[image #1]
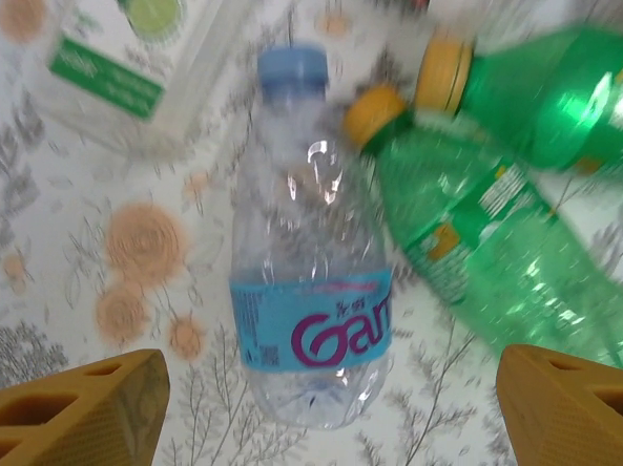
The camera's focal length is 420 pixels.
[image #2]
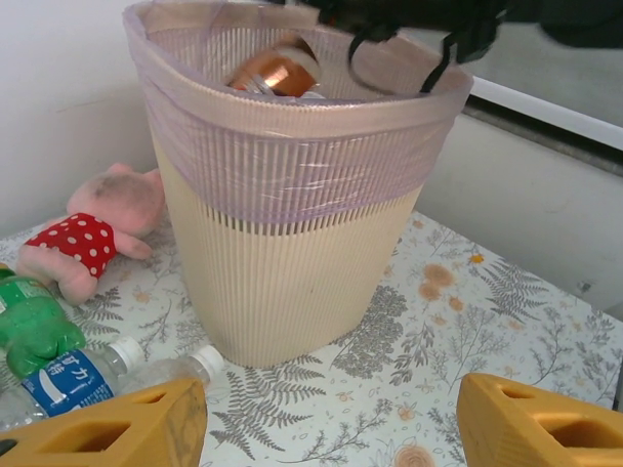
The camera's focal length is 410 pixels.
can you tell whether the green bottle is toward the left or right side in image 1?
right
